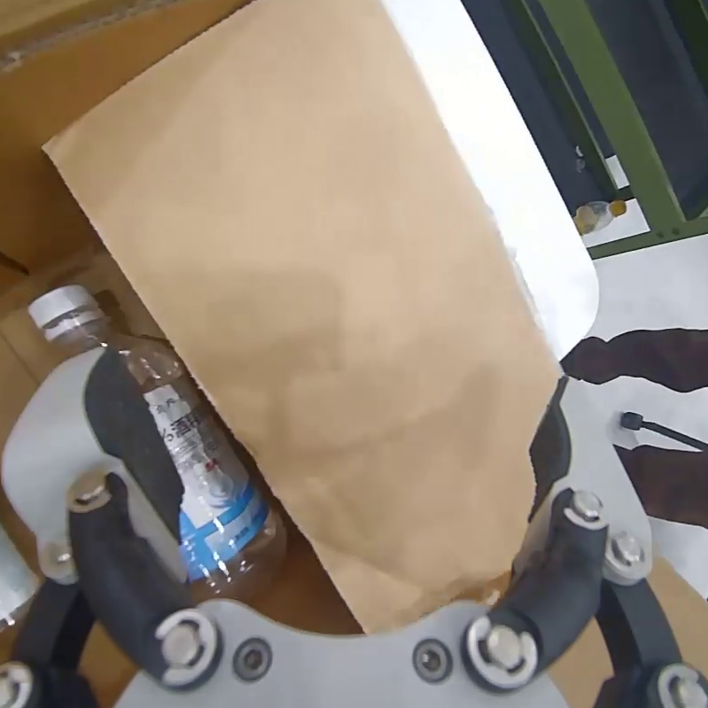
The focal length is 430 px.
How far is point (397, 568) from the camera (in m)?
0.171
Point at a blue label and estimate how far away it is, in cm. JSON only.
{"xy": [210, 543], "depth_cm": 20.5}
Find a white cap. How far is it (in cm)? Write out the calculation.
Pixel: (65, 299)
Edge pixels: (34, 322), (92, 296)
Size in the image = sqrt((92 - 34)^2 + (322 - 296)^2) = 64 px
Actual size: about 3.0 cm
Distance from the camera = focal length * actual size / size in the image = 430 * 3.0 / 64 = 20.2 cm
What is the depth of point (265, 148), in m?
0.135
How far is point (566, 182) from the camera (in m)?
1.017
